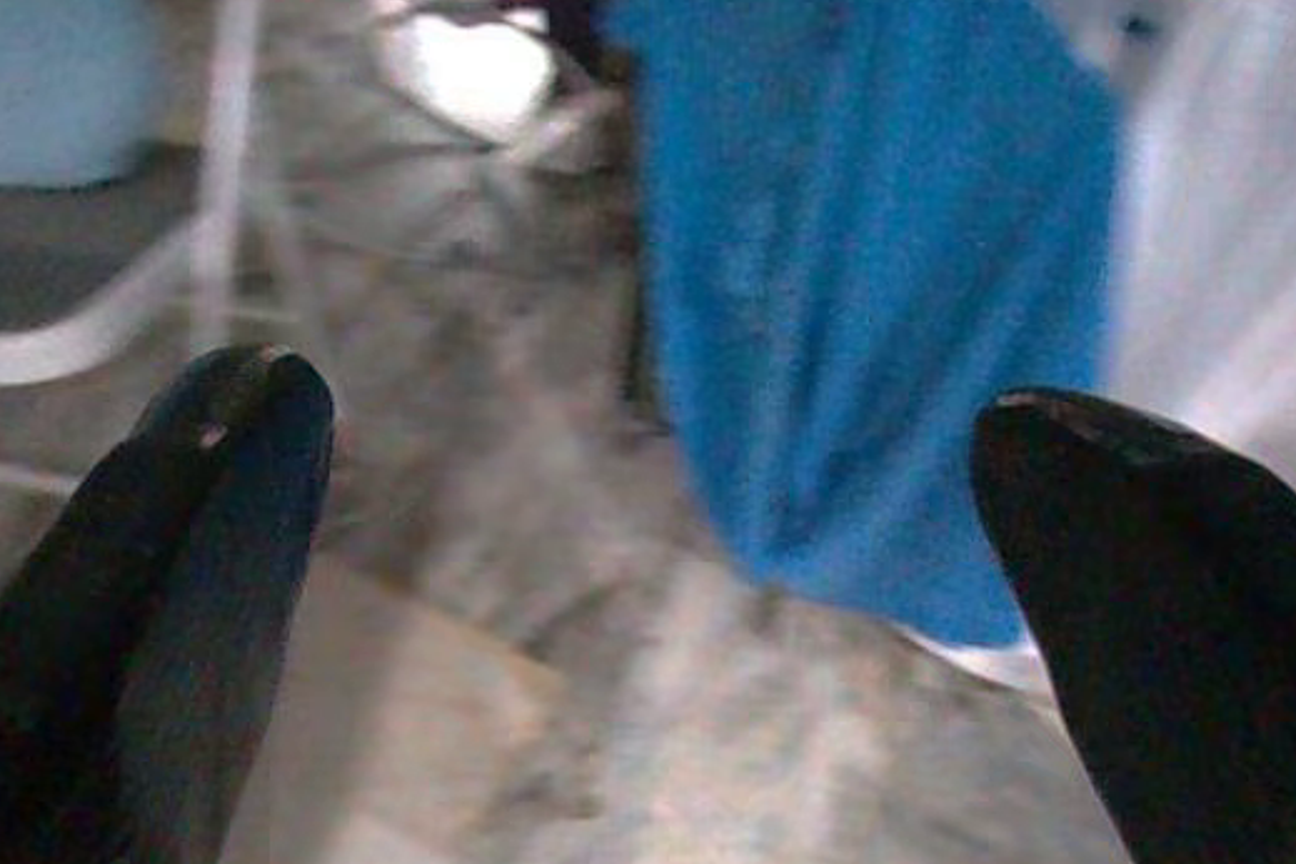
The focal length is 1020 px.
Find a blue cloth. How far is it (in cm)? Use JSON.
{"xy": [880, 143], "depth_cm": 60.4}
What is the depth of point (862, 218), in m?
0.631
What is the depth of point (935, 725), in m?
0.960
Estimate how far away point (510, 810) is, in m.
0.869
